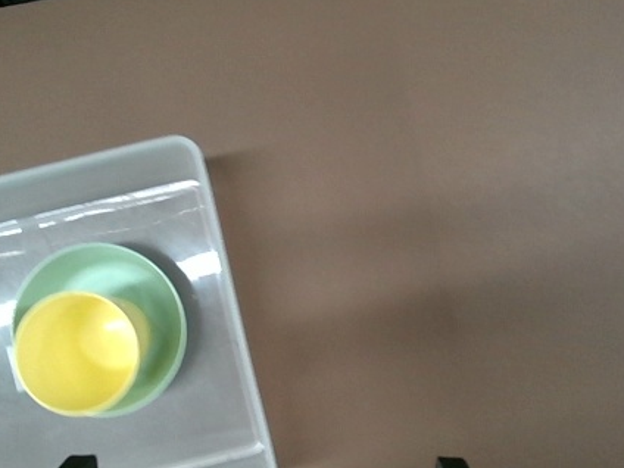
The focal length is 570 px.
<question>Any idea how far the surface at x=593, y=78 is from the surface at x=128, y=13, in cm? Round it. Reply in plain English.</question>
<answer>Estimated: 37 centimeters.</answer>
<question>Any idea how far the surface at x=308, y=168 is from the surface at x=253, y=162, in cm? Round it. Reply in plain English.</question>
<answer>Estimated: 4 centimeters.</answer>
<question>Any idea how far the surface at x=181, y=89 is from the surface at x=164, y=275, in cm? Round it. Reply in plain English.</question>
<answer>Estimated: 15 centimeters.</answer>
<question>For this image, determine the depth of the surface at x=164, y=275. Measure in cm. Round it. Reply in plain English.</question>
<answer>That's 41 centimeters.</answer>
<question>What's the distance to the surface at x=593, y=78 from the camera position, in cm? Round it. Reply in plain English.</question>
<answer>The camera is 47 centimeters from the surface at x=593, y=78.</answer>
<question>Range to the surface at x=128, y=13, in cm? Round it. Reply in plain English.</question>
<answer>Maybe 45 centimeters.</answer>
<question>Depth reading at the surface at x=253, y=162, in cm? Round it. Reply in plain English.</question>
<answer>45 centimeters from the camera.</answer>
